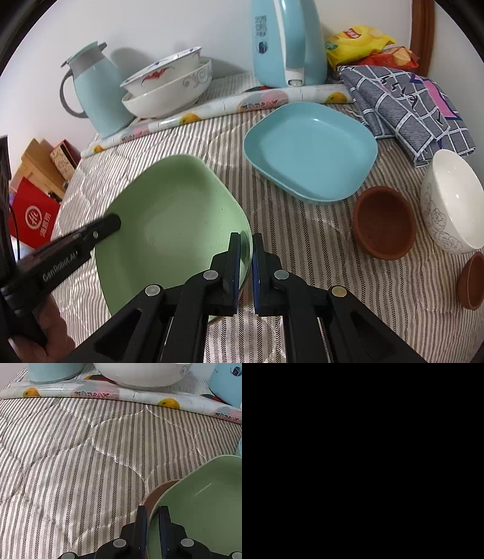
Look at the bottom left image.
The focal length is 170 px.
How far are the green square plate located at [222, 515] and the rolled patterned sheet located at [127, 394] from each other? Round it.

22 centimetres

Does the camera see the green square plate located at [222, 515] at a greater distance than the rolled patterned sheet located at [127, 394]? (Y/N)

N

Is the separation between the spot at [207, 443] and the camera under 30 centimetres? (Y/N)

Y

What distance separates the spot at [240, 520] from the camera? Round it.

13 centimetres

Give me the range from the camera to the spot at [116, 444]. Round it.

22 centimetres

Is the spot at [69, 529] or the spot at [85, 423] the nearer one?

The spot at [69, 529]

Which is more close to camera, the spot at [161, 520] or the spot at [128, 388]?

The spot at [161, 520]

